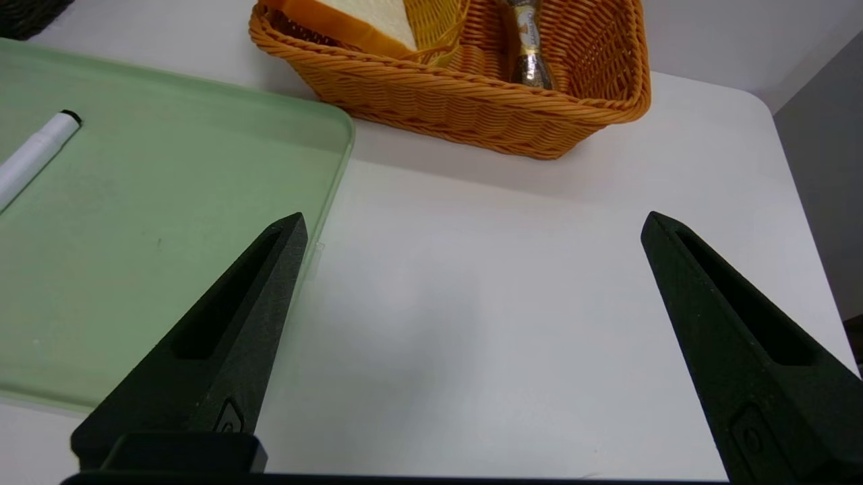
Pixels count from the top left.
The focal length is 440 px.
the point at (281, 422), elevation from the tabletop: 0.0 cm.
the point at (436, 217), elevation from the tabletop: 0.0 cm.
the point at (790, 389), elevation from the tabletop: 22.0 cm.
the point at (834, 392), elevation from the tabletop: 22.1 cm.
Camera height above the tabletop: 28.1 cm.
